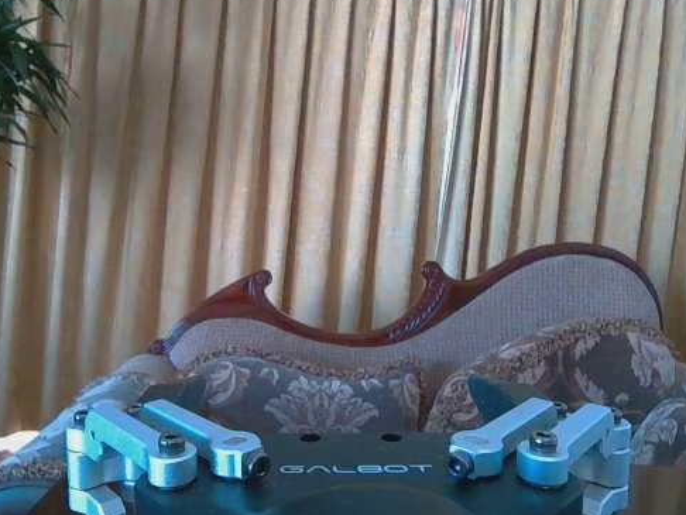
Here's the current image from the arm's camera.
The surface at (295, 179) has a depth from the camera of 233 centimeters.
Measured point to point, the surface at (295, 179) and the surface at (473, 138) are 78 centimeters apart.
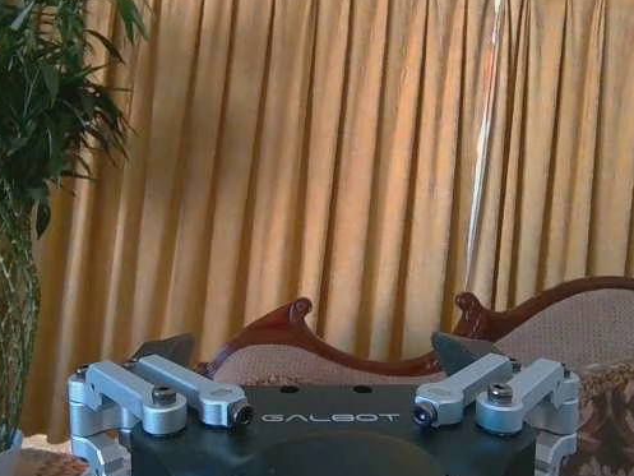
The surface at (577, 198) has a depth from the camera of 230 centimeters.
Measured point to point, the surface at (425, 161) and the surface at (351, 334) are 84 centimeters apart.
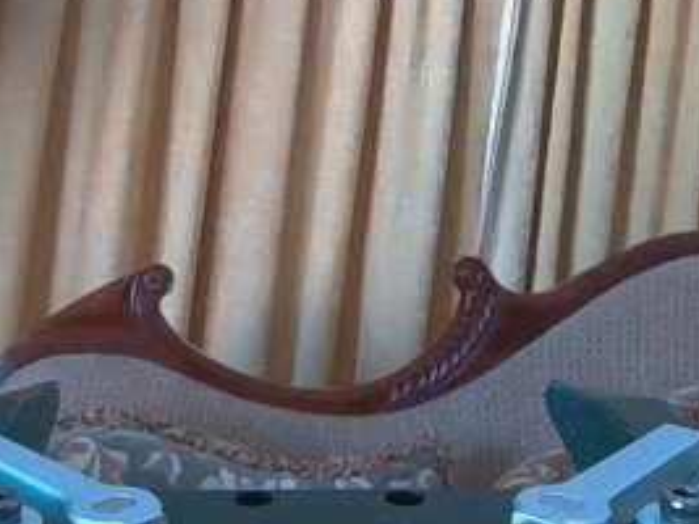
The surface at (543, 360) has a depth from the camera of 188 centimeters.
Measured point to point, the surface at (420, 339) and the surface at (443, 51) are 66 centimeters apart.
